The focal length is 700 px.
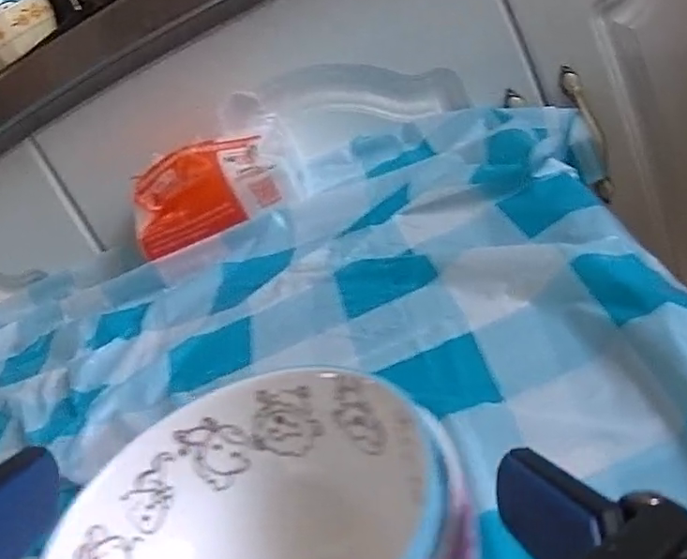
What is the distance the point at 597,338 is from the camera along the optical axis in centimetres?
26.9

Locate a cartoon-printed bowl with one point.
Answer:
(257, 505)

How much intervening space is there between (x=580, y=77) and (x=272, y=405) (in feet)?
1.532

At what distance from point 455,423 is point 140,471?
0.433 feet

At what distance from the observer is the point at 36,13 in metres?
0.657

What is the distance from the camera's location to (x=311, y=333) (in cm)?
37.4

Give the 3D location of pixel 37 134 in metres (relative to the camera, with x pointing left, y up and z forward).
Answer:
(0.259, 0.125, 0.548)

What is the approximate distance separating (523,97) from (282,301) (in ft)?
0.927

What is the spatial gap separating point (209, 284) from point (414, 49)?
245 millimetres

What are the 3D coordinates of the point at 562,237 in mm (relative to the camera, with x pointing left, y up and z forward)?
(-109, 21, 335)

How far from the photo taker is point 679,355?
0.231 m

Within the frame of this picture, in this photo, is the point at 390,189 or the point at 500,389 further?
the point at 390,189

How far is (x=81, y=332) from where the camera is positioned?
49.5 centimetres

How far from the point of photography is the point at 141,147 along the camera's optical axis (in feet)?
1.839

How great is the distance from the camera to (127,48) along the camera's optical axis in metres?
0.499

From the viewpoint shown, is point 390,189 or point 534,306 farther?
point 390,189

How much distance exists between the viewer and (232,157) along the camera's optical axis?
0.496 meters
